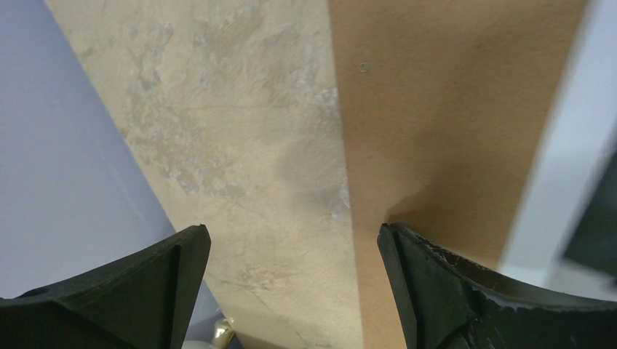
[request] Does the brown backing board at (446, 105) lie closer than 3.8 centimeters to the tips of the claw? Return JSON.
[reply] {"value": false}
